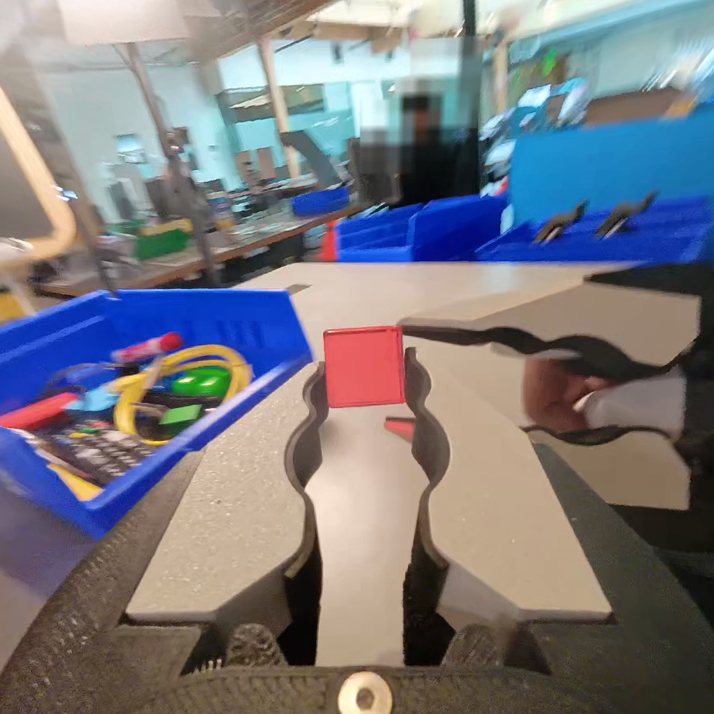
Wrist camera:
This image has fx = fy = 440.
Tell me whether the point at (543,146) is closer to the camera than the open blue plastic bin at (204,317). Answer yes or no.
No.
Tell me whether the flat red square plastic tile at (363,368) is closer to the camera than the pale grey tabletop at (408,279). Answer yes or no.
Yes.
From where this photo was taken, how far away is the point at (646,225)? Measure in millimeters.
About 735 mm.
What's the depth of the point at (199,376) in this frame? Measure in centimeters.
Looks like 42.4 cm.
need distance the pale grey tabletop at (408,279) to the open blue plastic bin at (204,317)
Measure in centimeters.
Estimated: 36.1 cm.
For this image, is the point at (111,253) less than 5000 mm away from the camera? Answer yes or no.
Yes.
